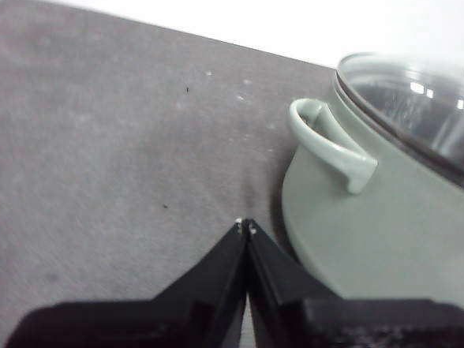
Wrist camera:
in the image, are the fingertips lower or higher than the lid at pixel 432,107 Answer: lower
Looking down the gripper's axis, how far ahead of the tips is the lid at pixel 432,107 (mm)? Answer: 228 millimetres
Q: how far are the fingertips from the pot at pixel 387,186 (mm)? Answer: 103 millimetres
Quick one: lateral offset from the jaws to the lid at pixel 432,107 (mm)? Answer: right 180 millimetres
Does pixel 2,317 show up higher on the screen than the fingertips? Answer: no
